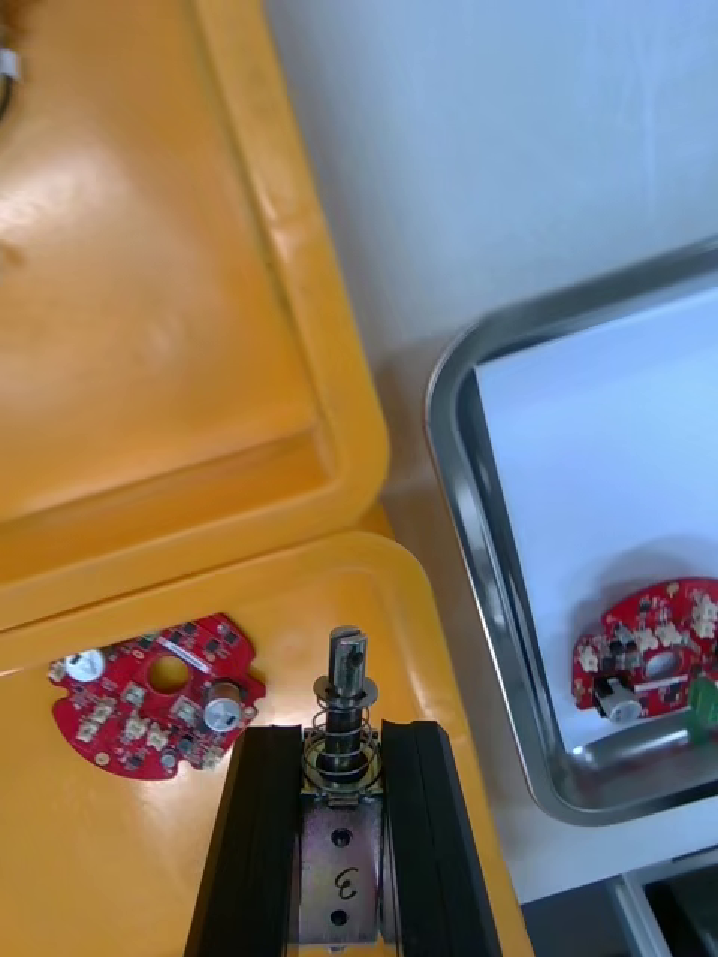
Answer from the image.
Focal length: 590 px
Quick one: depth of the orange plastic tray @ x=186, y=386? 23.9 cm
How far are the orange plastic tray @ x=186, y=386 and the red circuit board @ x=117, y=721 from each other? 15.6 cm
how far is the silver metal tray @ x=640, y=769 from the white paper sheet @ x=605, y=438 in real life 17.4 cm
